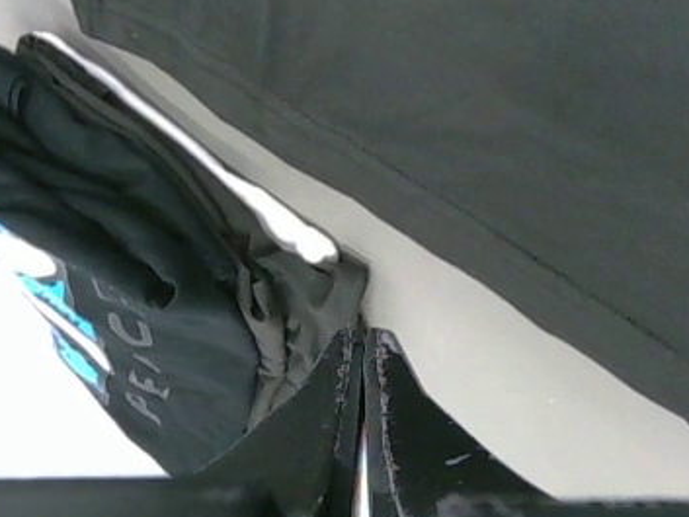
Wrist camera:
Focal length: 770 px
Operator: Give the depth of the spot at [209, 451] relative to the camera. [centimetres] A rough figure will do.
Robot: 44cm
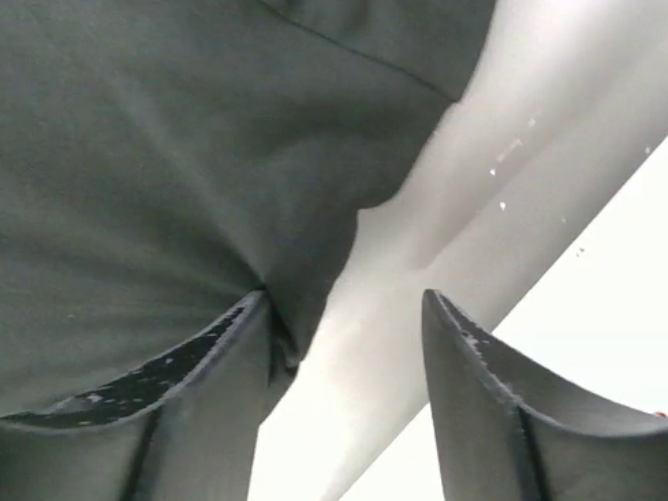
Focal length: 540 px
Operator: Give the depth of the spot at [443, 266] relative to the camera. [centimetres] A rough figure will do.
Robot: 16cm
